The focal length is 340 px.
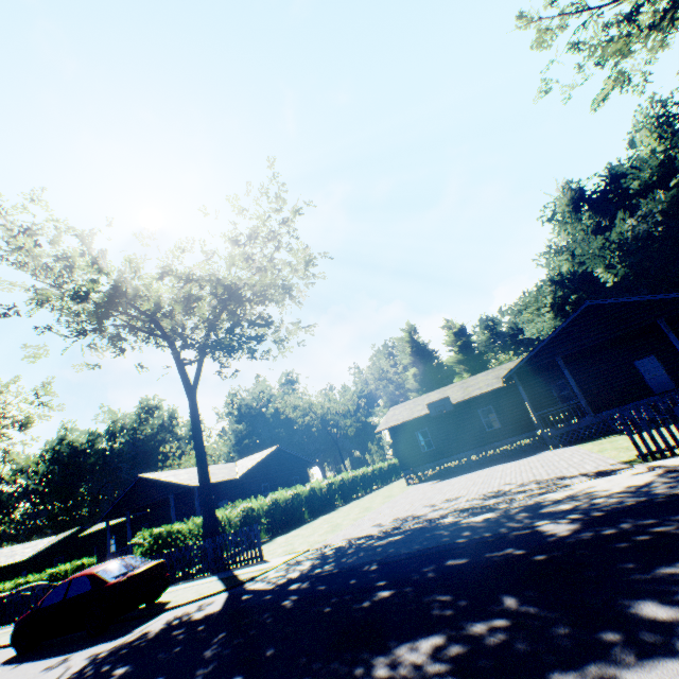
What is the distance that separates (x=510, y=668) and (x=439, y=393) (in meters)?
28.0

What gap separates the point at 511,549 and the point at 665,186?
3838 centimetres

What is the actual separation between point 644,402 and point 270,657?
20741mm

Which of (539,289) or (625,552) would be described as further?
(539,289)

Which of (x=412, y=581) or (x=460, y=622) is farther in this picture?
(x=412, y=581)

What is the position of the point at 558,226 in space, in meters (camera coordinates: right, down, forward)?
(26.32, -13.57, 40.78)

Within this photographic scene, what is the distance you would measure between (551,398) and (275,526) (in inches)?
798

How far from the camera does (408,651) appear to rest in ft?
11.8

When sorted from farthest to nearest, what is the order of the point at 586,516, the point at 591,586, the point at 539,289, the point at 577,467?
1. the point at 539,289
2. the point at 577,467
3. the point at 586,516
4. the point at 591,586

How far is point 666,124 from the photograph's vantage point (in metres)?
28.0

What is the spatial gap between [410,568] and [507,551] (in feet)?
5.94

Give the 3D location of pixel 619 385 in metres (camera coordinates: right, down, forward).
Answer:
(17.88, 2.95, 21.72)

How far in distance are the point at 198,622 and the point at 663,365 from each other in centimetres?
2716

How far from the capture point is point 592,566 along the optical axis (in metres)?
4.14

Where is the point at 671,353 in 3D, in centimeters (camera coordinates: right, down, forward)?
(2045, 88, 2094)

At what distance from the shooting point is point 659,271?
99.6 ft

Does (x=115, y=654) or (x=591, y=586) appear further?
(x=115, y=654)

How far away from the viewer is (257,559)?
12.4 m

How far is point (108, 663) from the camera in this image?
21.1 ft

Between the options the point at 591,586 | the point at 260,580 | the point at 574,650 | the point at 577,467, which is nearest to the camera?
the point at 574,650

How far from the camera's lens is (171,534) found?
51.8 ft

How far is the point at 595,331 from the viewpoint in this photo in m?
18.7

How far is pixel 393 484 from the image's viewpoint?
34.3m
